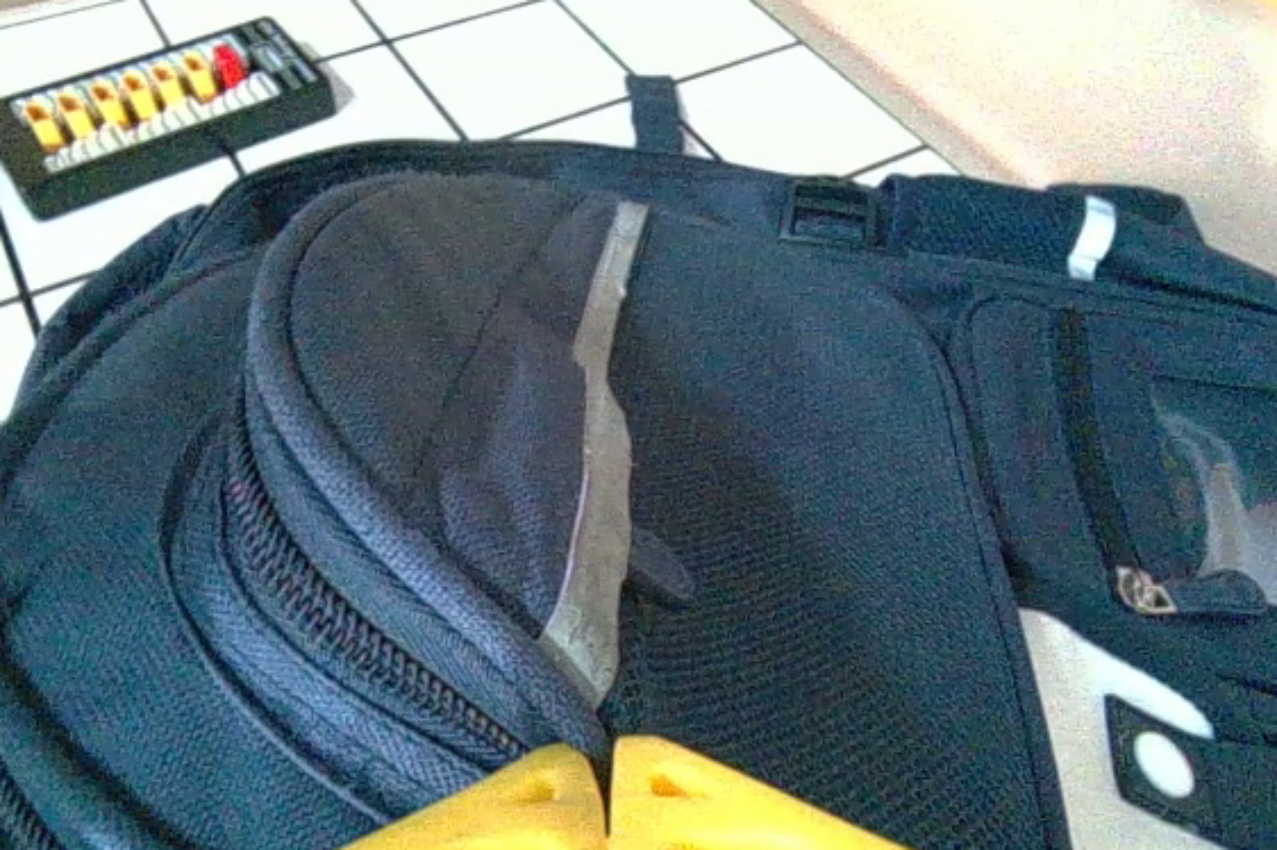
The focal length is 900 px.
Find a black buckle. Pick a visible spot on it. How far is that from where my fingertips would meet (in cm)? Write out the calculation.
Where the fingertips would meet: pixel (605, 793), depth ≈ 9.3 cm
Black buckle: pixel (830, 212), depth ≈ 32.1 cm
Forward = object depth − fingertip depth = 32.1 − 9.3 = 22.8 cm
Right of the fingertips ≈ 8.6 cm
Down from the fingertips ≈ -12.4 cm
Straight-line distance = √(forward² + right² + down²) = √(22.8² + 8.6² + (-12.4)²) = 27.3 cm
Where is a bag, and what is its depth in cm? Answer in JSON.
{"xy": [432, 462], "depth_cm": 12.7}
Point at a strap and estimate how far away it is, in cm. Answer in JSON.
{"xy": [655, 94], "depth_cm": 45.1}
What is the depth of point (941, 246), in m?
0.316
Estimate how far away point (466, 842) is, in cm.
7.1
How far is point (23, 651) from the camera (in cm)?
12.4
